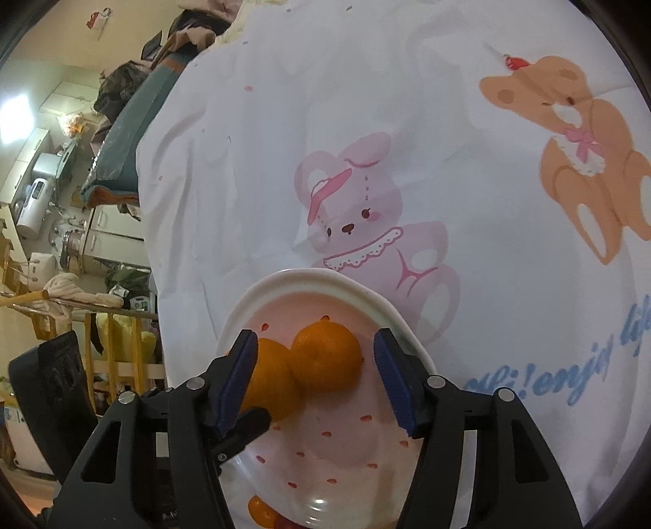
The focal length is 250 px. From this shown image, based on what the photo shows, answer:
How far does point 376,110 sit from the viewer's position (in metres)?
0.151

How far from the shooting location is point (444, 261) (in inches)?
4.51

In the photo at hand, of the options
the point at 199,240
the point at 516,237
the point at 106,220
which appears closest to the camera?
the point at 516,237

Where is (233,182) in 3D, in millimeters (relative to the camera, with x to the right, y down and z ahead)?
(-90, -97, 253)

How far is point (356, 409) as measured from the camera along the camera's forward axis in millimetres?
144

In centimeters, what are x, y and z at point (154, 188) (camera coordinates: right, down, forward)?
(-26.8, -13.7, 33.8)

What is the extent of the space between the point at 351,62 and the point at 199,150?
0.270 metres

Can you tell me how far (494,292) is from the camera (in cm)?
9.4

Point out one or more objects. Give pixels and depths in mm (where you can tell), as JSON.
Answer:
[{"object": "large orange", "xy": [272, 380], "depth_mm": 144}, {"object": "mandarin", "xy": [328, 358], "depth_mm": 132}, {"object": "pink rabbit", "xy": [353, 219], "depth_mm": 155}, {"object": "brown bear", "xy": [577, 134]}]

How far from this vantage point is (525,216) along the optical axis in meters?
0.083

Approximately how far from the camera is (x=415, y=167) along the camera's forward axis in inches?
5.10

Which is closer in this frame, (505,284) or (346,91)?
(505,284)

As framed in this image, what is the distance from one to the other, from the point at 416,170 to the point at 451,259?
5.6cm

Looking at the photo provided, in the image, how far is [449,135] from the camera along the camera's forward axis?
113mm

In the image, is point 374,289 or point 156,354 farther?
point 156,354

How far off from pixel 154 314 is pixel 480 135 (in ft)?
5.183

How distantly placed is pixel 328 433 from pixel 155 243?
14.37 inches

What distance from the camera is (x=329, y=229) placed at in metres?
0.168
